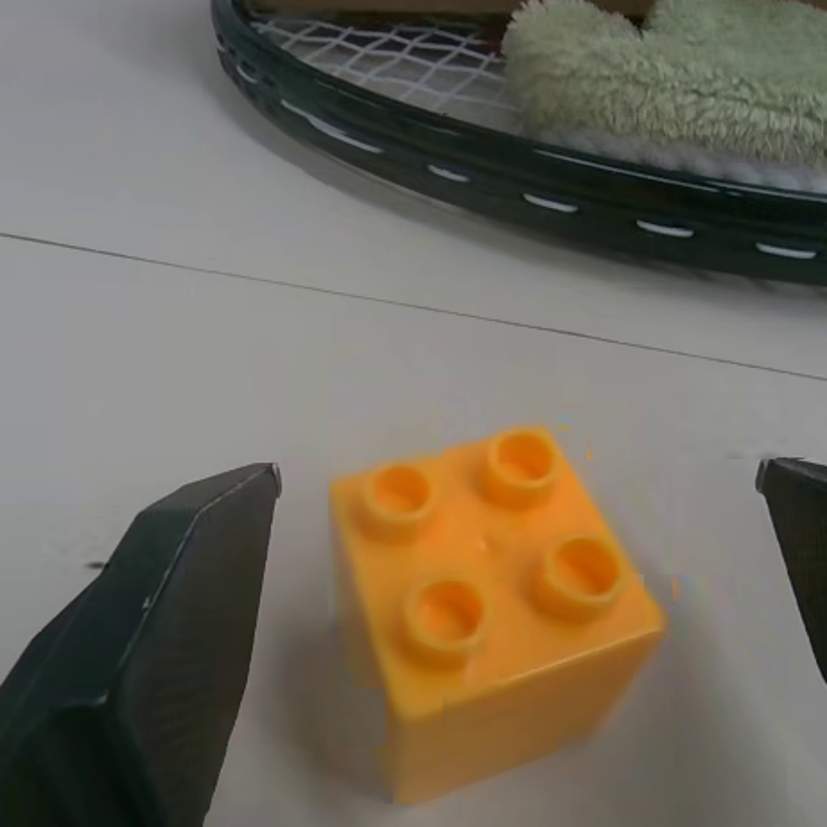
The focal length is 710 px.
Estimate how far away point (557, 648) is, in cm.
8.2
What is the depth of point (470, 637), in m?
0.08
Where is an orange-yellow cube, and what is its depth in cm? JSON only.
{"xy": [501, 618], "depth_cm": 8.4}
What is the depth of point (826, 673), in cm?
8.3
